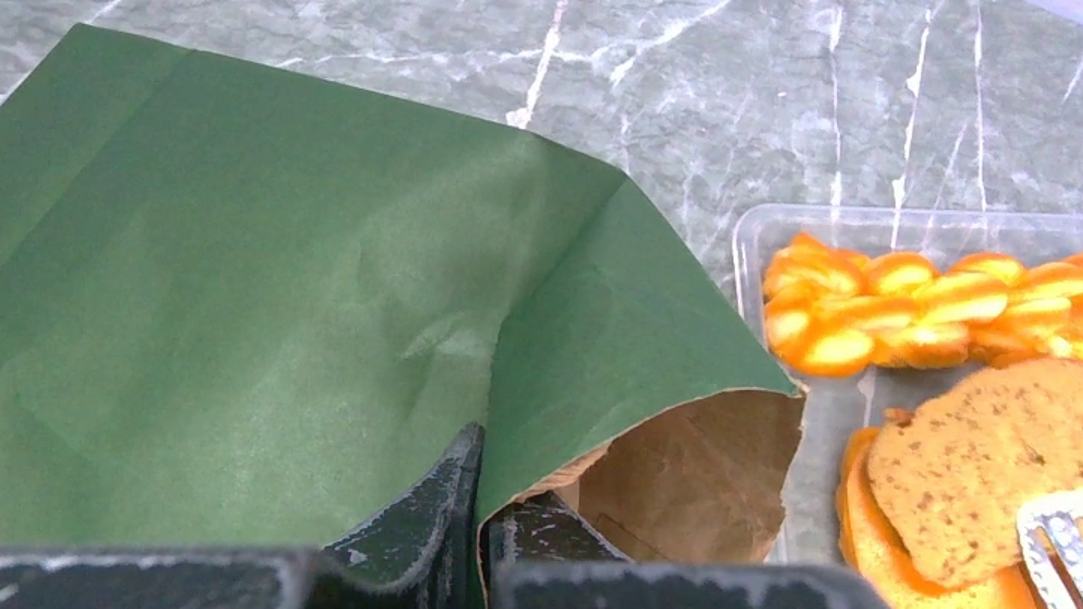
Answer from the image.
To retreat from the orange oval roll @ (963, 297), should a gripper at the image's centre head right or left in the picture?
left
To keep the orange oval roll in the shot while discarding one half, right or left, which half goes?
left
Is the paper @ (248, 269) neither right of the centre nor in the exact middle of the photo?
yes
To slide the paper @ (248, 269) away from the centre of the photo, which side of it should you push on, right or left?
right
